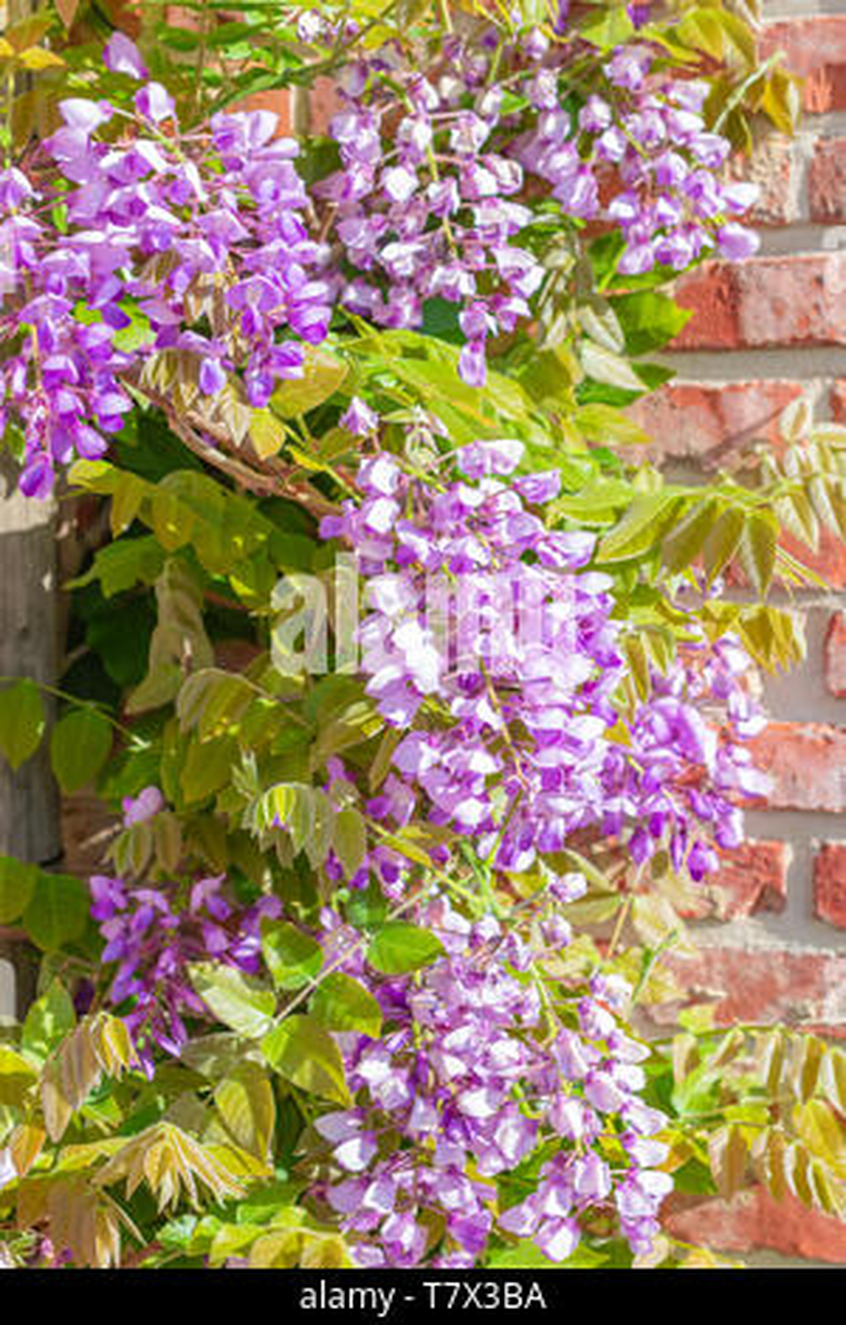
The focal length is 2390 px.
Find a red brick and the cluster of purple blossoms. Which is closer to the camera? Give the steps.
Red brick: at (714, 415), depth ≈ 188.4 cm
Cluster of purple blossoms: at (531, 678), depth ≈ 148.4 cm
Depths: 148.4 < 188.4
Closer to the camera: cluster of purple blossoms
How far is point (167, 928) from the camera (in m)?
1.752
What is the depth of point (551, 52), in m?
1.824
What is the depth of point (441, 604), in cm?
148.9
